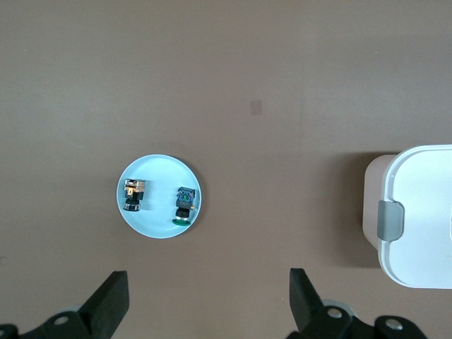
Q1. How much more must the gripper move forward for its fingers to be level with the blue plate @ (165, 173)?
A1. 16.9 in ahead.

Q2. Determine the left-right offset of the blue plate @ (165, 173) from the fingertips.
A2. From here, 4.9 in left.

